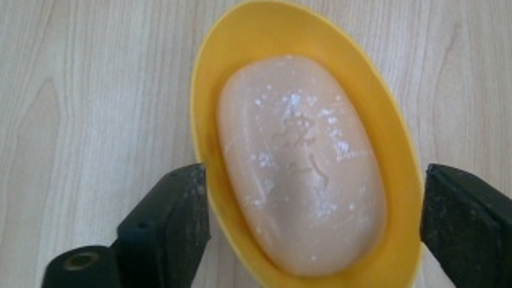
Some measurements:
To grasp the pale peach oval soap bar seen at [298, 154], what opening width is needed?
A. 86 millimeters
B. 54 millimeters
B
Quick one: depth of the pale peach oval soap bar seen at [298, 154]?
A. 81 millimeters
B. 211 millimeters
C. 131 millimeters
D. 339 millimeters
C
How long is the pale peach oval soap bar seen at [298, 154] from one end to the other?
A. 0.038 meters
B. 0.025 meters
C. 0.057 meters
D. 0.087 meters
D
